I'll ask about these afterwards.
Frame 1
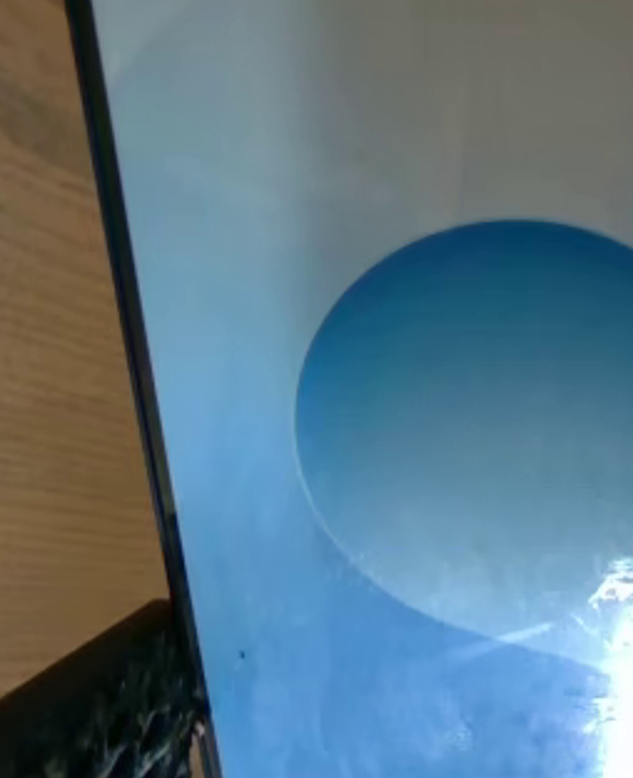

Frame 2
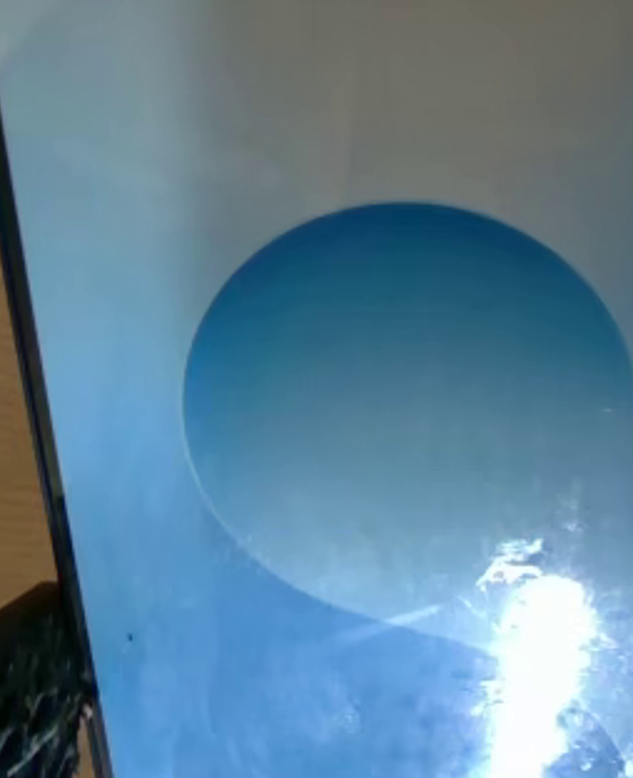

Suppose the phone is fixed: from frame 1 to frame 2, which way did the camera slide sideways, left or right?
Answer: Right.
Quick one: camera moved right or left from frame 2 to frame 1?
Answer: Left.
